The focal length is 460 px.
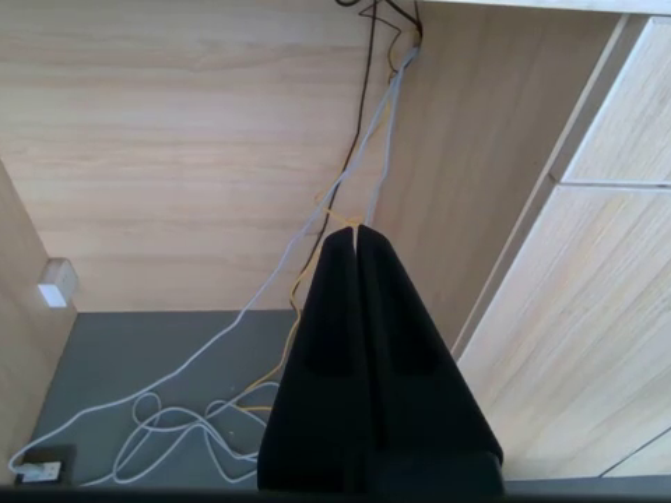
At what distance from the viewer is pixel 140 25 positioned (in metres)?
0.720

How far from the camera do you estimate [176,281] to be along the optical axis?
44.25 inches

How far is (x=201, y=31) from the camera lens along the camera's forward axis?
733mm

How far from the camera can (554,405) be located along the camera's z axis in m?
0.688

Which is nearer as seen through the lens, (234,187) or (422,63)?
(422,63)

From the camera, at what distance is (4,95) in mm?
775

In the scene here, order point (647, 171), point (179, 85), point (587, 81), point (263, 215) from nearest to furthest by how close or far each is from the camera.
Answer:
point (587, 81)
point (647, 171)
point (179, 85)
point (263, 215)

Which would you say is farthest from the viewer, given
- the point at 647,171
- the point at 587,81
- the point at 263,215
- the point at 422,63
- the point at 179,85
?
the point at 263,215

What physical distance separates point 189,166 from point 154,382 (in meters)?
0.509

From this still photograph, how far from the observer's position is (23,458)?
3.075 ft

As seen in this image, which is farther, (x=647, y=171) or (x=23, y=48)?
(x=23, y=48)

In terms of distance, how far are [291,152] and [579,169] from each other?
0.600m

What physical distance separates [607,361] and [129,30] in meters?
0.824

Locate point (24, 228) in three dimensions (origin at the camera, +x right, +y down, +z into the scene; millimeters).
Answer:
(-623, -45, 926)

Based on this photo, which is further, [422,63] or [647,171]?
[422,63]

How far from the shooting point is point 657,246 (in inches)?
17.99

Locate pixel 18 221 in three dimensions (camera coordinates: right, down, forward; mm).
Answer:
(-623, -58, 910)

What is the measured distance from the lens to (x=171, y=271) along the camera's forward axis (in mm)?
1098

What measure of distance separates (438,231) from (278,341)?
2.135ft

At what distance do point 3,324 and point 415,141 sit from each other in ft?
2.700

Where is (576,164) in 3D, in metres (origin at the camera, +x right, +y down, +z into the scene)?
(0.187, -0.067, 0.377)

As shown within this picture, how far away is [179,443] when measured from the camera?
98.4cm

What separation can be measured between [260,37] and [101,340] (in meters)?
0.804
